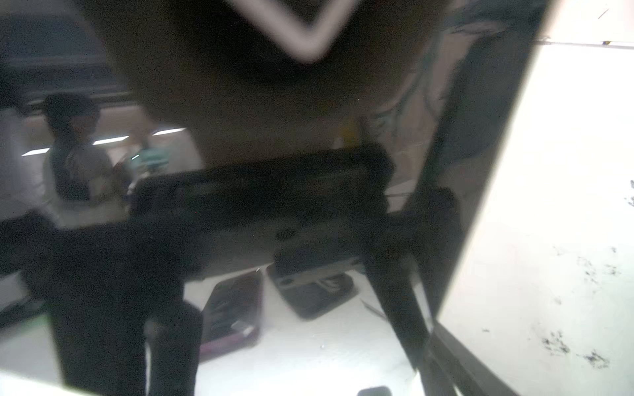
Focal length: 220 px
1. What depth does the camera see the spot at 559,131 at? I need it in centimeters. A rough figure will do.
Roughly 18 cm from the viewpoint.
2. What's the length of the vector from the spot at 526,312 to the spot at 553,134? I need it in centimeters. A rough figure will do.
My estimate is 14 cm.
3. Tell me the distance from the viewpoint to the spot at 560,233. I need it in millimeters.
154 mm.
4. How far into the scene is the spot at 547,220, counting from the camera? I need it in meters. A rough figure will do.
Looks like 0.16 m.
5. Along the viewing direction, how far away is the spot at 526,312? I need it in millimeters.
It's 140 mm away.
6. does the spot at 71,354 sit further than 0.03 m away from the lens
yep
